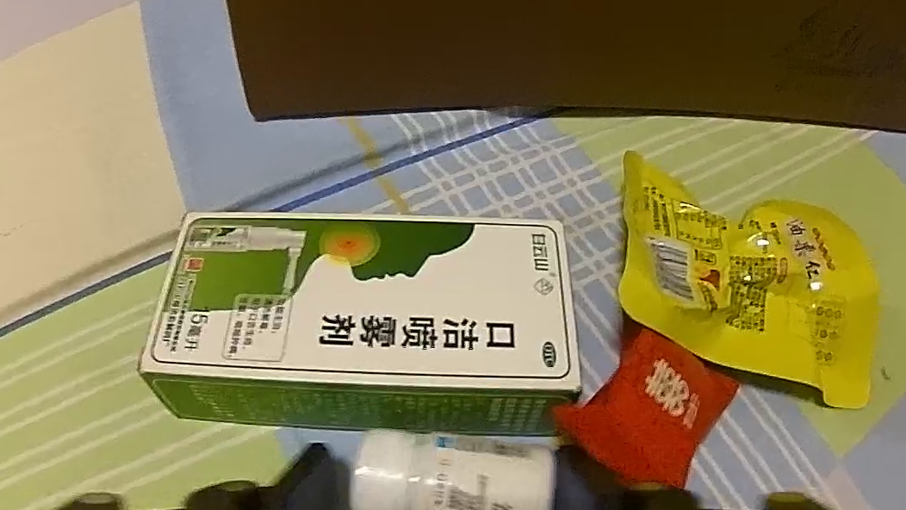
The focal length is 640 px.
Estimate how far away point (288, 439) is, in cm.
17.6
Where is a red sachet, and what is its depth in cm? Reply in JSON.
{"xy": [647, 421], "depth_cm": 15.6}
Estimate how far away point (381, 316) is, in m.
0.165
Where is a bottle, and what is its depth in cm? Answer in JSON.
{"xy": [465, 491], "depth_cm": 14.2}
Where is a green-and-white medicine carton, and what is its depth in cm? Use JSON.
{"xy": [307, 320], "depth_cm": 16.3}
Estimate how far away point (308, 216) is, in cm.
18.3
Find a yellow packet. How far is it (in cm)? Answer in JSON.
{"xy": [776, 293], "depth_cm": 18.8}
